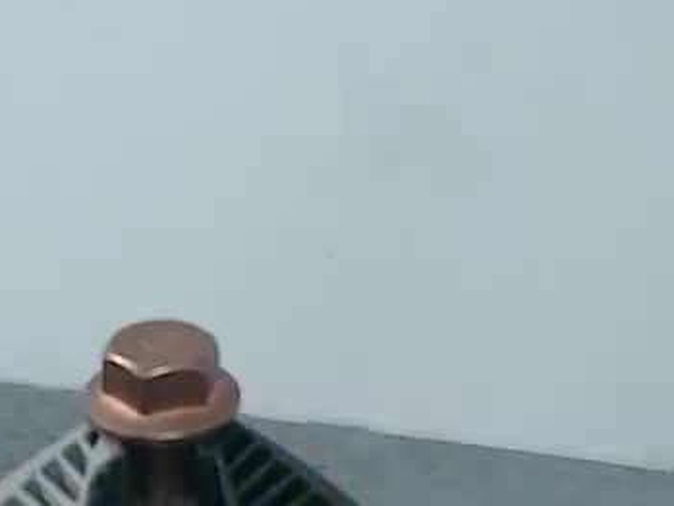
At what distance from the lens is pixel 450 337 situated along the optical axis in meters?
0.545

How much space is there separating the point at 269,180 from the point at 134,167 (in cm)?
7.1

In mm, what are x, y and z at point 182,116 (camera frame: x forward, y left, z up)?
(422, 75, 66)

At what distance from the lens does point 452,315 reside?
1.762 feet

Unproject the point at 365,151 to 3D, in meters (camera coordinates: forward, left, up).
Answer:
(0.468, -0.015, 0.053)

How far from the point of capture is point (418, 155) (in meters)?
0.480

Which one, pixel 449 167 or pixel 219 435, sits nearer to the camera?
pixel 219 435

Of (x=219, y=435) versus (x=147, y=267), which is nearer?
(x=219, y=435)

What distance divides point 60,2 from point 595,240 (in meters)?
0.340

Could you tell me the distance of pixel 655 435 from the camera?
65.5cm

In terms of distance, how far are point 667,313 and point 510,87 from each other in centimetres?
21.5

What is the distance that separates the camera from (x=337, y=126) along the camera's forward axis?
45.5 cm

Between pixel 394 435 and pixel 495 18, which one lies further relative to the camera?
pixel 394 435

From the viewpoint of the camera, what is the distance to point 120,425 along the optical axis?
110mm

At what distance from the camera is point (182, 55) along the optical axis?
41.0cm

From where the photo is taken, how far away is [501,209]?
1.691ft

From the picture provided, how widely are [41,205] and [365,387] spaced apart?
229 mm

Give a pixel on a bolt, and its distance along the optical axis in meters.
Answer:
(165, 379), 0.109 meters
